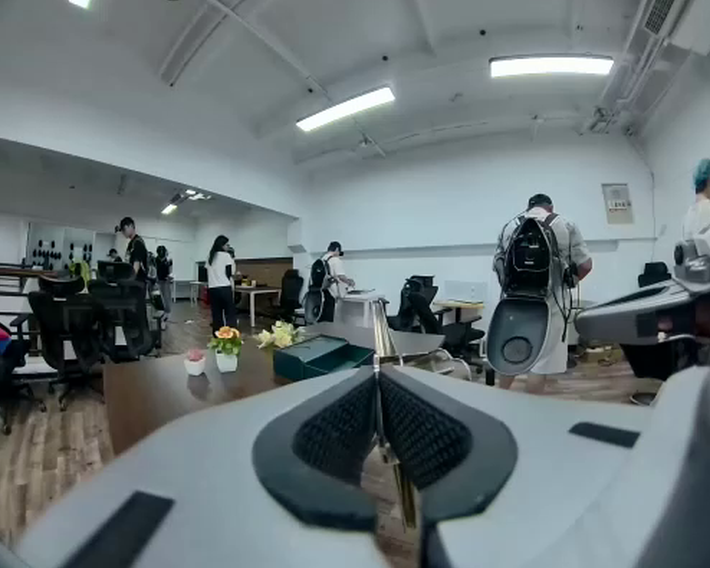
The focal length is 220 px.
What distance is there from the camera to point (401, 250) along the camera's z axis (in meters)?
3.120

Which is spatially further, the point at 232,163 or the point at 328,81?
the point at 232,163

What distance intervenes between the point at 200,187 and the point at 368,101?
227.2 centimetres

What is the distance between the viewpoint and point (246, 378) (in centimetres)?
63.0

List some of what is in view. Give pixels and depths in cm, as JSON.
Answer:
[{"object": "container", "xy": [318, 357], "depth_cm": 68.0}]

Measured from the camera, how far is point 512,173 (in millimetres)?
2194

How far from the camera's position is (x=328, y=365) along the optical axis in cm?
72.8

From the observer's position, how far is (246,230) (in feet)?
15.706

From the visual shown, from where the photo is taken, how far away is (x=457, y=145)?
2499 mm

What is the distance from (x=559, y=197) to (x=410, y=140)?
7.230 feet

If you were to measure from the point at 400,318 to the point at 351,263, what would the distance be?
1.350 meters

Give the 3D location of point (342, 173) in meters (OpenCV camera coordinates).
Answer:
(-0.233, -1.901, 3.433)

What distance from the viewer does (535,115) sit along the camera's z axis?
65.15 inches

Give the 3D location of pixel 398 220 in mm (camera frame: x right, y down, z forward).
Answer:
(640, -922, 3029)

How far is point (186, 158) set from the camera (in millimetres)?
2044

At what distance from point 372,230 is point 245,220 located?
3.380m

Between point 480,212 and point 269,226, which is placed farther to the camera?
point 269,226

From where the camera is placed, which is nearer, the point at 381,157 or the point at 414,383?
the point at 414,383
